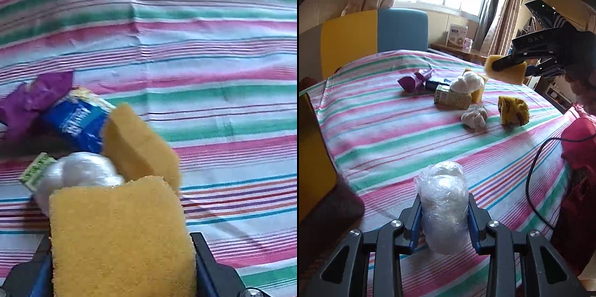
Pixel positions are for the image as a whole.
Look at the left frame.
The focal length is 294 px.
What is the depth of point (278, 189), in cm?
22.0
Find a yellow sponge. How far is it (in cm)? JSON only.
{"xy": [120, 256], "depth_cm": 9.5}
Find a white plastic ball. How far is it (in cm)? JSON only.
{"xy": [77, 173], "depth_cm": 17.4}
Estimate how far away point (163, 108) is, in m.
0.275
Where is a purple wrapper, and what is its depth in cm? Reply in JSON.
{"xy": [29, 104], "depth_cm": 25.6}
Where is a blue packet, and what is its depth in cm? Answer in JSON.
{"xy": [77, 123], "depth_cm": 24.7}
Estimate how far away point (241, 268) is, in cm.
19.4
